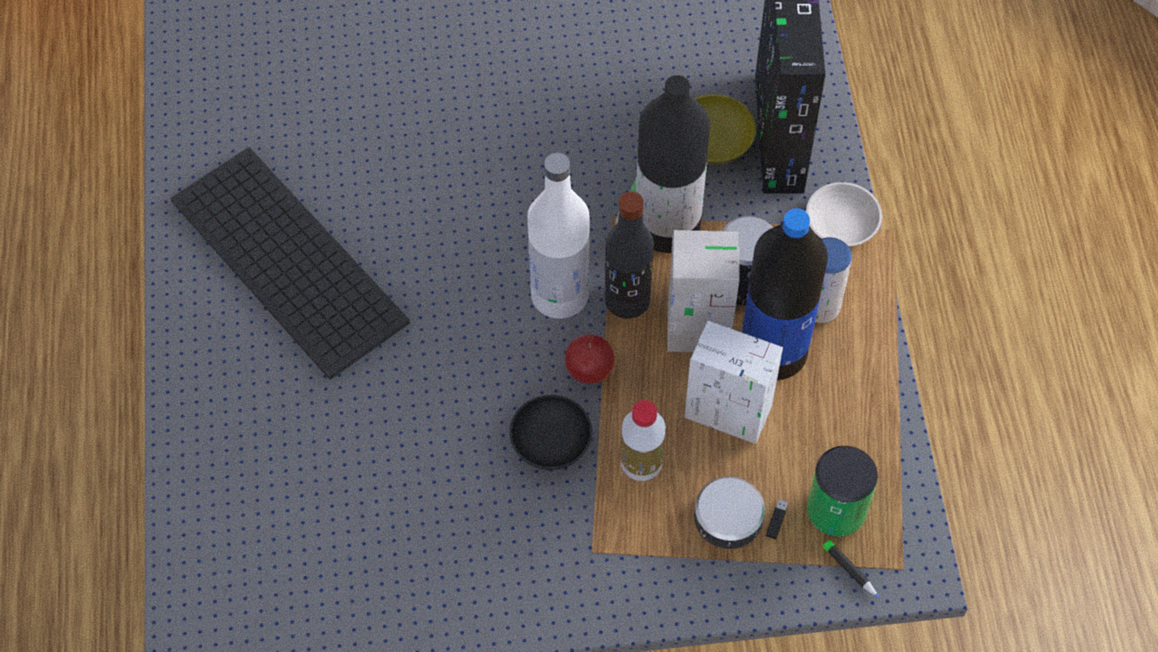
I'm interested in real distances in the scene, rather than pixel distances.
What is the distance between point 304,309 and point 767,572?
687 mm

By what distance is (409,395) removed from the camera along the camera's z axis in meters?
2.445

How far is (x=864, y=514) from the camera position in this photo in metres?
2.312

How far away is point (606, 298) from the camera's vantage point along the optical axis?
8.163 ft

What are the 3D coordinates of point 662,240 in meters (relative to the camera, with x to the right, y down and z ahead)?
(0.109, -0.113, 2.521)

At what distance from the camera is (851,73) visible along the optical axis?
3.772 m

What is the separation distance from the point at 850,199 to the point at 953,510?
3.026ft

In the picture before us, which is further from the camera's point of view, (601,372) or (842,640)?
(842,640)

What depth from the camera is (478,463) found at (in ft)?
7.862

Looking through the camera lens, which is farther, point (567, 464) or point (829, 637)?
point (829, 637)

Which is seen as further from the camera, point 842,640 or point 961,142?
point 961,142

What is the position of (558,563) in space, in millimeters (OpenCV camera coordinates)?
(-25, 289, 2329)

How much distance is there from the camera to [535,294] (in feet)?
8.135

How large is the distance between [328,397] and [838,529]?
26.13 inches

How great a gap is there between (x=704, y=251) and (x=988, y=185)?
146.2cm

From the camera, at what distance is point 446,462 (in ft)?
7.864

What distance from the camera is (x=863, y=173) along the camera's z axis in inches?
102.82
